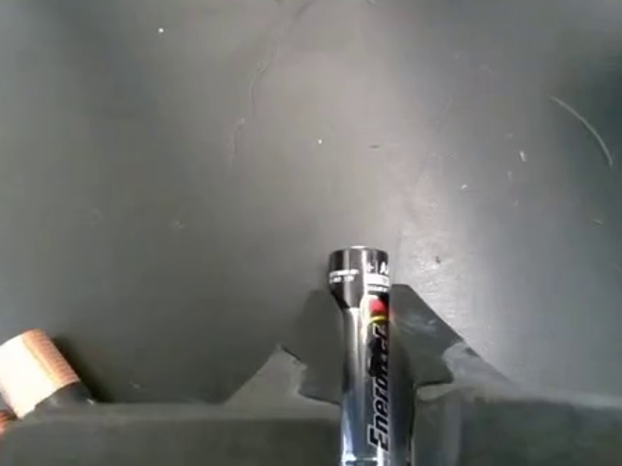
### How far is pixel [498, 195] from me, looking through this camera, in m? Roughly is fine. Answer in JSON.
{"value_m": 0.12}

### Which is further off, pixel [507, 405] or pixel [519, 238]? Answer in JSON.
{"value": "pixel [519, 238]"}

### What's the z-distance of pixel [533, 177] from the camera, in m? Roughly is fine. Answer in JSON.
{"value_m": 0.12}

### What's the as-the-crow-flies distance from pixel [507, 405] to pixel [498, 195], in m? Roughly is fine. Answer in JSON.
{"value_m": 0.09}

